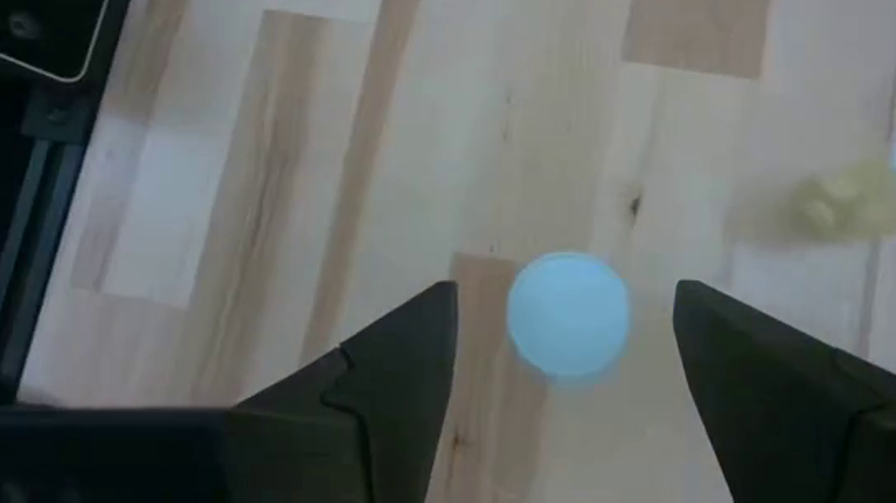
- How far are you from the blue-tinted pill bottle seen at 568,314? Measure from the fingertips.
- 0.6 centimetres.
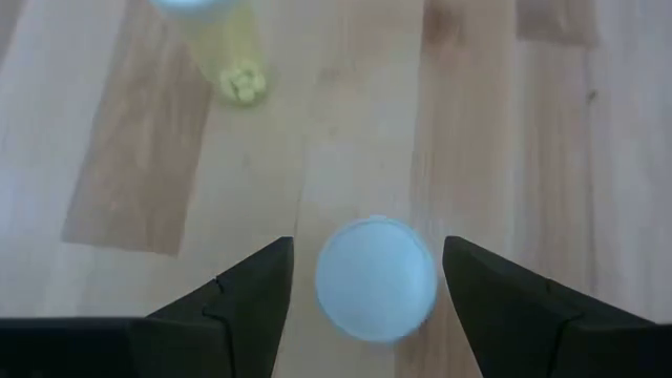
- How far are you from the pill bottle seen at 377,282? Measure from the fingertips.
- 3.2 centimetres.
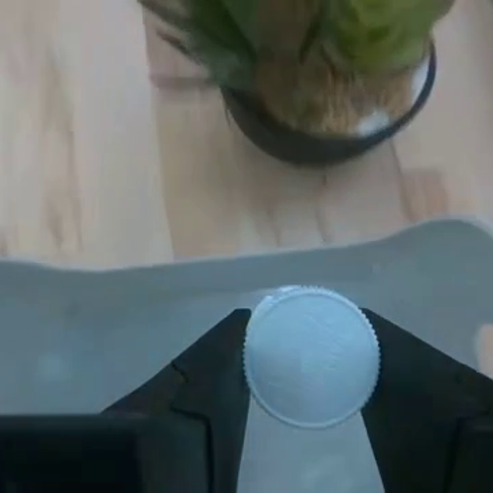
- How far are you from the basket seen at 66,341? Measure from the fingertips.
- 14.1 centimetres.
